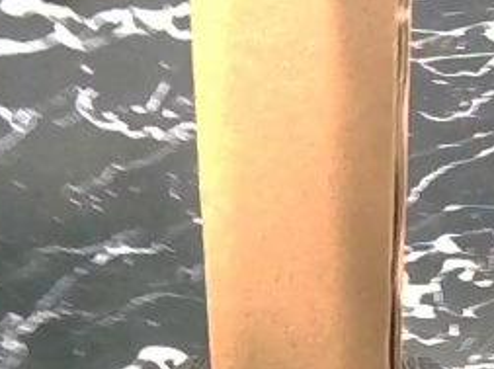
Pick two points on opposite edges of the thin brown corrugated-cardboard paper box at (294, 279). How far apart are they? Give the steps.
Real span ≈ 3.0 cm
Edge pixels: (207, 279), (399, 279)
Span in pixels = 399 - 207 = 192 px
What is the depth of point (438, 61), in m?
0.389
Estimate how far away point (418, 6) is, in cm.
40.2
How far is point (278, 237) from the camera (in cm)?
11.7
